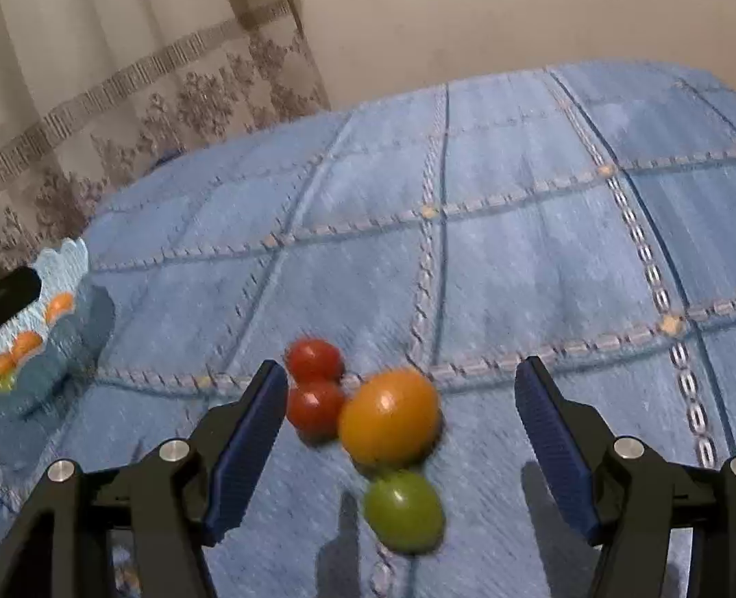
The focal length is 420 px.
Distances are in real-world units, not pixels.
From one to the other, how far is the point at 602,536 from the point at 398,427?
0.328ft

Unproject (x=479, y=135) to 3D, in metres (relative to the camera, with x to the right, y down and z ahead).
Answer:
(0.097, -0.143, 0.340)

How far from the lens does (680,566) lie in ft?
0.307

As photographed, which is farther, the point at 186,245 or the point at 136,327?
the point at 186,245

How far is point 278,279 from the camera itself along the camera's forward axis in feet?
0.948

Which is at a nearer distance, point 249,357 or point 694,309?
point 694,309

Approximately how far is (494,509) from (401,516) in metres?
0.037

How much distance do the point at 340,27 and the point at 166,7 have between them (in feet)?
1.713

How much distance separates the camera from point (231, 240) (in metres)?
0.344

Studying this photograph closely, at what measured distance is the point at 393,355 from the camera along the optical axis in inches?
8.33

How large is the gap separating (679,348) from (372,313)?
0.529 feet

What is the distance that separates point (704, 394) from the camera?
12.9 cm

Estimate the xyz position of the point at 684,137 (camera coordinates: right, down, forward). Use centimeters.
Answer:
(23.8, -11.7, 23.4)

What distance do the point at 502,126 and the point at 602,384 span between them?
264mm

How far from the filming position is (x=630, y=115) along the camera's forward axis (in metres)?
0.276

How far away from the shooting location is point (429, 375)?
19.6cm

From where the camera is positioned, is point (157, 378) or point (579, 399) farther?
point (157, 378)

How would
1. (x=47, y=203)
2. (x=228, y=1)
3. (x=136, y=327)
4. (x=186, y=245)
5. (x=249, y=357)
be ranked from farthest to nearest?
(x=228, y=1)
(x=47, y=203)
(x=186, y=245)
(x=136, y=327)
(x=249, y=357)

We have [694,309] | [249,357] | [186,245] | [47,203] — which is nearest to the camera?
[694,309]

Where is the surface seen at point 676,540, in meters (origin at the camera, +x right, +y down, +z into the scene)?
(0.105, 0.090, 0.101)

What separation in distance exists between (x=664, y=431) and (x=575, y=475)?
97mm

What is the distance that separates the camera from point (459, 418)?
17.5 cm

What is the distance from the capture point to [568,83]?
1.194 ft
